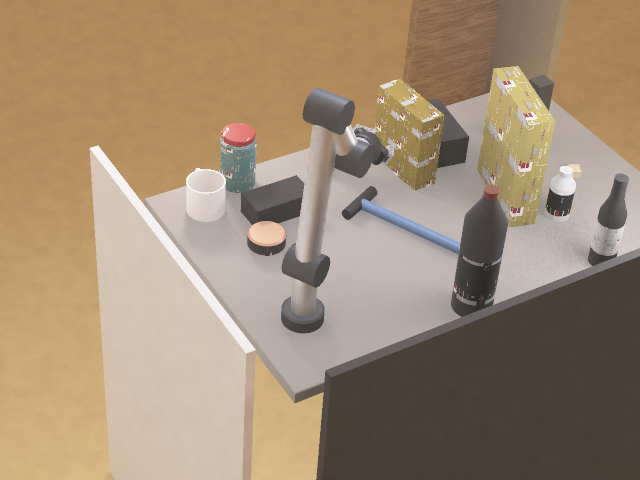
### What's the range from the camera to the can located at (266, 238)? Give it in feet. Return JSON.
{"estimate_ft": 9.8}

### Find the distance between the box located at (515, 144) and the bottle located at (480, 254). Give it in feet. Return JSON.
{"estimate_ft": 1.2}

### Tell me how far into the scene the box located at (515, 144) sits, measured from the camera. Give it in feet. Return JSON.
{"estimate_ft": 9.9}

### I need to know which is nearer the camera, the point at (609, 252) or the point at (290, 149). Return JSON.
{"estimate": "point at (609, 252)"}

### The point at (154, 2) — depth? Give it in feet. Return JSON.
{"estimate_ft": 18.0}

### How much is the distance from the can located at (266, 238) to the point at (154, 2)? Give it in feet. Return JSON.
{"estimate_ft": 9.0}

